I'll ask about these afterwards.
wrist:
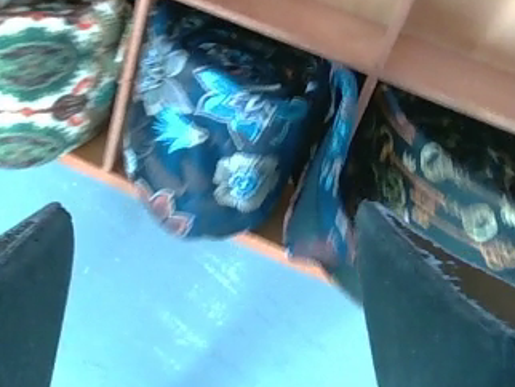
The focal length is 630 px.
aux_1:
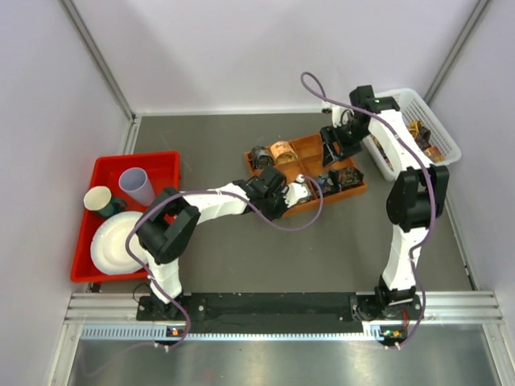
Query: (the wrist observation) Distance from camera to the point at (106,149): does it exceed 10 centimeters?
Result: yep
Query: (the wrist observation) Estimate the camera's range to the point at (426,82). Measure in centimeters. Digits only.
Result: 20
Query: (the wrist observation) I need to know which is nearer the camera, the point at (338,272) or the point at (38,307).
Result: point at (38,307)
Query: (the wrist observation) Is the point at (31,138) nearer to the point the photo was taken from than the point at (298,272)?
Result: yep
